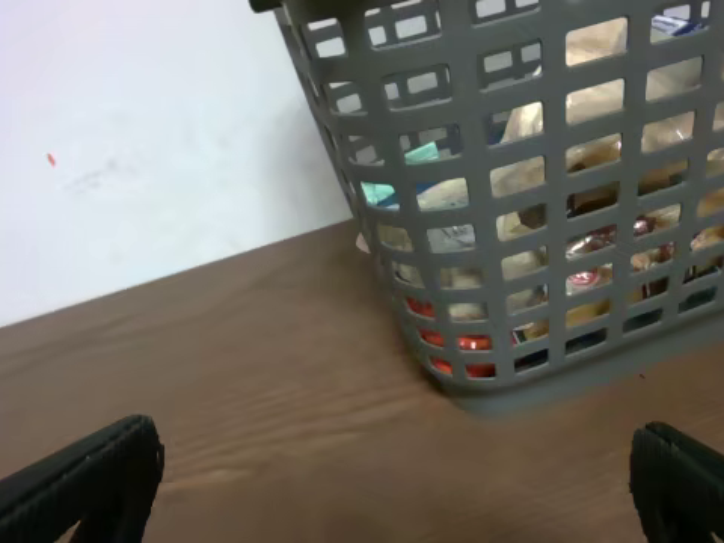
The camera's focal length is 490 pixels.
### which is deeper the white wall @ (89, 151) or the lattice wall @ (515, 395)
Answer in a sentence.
Between the lattice wall @ (515, 395) and the white wall @ (89, 151), the one that lies farther from the camera is the white wall.

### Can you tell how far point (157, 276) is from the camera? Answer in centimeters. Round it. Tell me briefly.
Measured from the camera, point (157, 276) is 63 centimeters away.

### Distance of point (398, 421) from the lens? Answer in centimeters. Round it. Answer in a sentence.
Seen from the camera, point (398, 421) lies at a depth of 32 centimeters.

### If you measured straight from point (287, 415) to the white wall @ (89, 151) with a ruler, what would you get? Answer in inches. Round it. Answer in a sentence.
The real-world distance between point (287, 415) and the white wall @ (89, 151) is approximately 15 inches.

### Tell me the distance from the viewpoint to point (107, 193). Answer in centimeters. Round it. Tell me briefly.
The z-distance from the camera to point (107, 193) is 57 centimeters.

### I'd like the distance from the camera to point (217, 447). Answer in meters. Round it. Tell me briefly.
Measured from the camera, point (217, 447) is 0.35 meters away.

